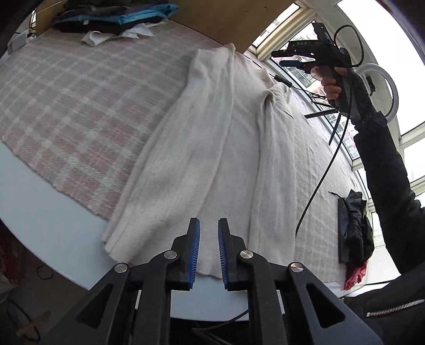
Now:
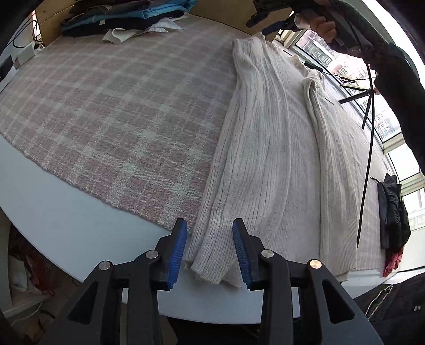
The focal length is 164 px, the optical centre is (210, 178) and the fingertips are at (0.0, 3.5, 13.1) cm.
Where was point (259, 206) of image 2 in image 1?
[172, 204]
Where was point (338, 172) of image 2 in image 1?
[279, 183]
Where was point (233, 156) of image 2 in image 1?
[153, 157]
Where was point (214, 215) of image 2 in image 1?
[128, 206]
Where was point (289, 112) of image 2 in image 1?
[231, 120]
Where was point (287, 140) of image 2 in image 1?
[218, 147]
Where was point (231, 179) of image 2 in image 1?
[148, 177]
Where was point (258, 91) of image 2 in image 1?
[198, 98]
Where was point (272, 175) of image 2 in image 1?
[192, 178]
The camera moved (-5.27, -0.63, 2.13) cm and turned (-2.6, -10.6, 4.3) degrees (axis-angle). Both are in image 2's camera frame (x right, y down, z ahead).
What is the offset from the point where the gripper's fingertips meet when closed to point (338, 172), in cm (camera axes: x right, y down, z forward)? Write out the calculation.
Match in image 1: (279, 183)
Lens distortion: too large to triangulate
Estimated depth ≈ 19.6 cm
Right of the camera ≈ 19.7 cm
Down from the camera ≈ -1.0 cm
Offset = (right, down, depth) - fingertips = (19.7, -1.0, 19.6) - (0.0, 3.5, 13.1) = (19.7, -4.5, 6.5) cm
Would the fingertips close on that exact spot? no
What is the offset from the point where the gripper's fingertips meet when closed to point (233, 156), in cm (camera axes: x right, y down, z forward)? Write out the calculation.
Match in image 1: (153, 157)
Lens distortion: small
Corrected for the turn = (153, 157) rotated by (2.6, 10.6, -4.3) degrees = (183, 154)
Shift in x = 183 - 233 = -50 px
Pixels from centre = 183 - 210 = -27 px
Depth = (focal length * move right - pixels from centre * move ahead) / shift = (164 * (-5.27) - (-27) * 2.13) / (-50) = (-864.28 - (-57.51)) / (-50) = -806.77 / (-50) = 16.1 cm
Right of the camera = (x - centre x) * depth / focal length = (233 - 210) * 16.1 / 164 = 2.3 cm
Down from the camera = (y - centre y) * depth / focal length = (156 - 178) * 16.1 / 164 = -2.2 cm
Offset = (right, down, depth) - fingertips = (2.3, -2.2, 16.1) - (0.0, 3.5, 13.1) = (2.3, -5.7, 3.0) cm
Would the fingertips close on that exact spot? no
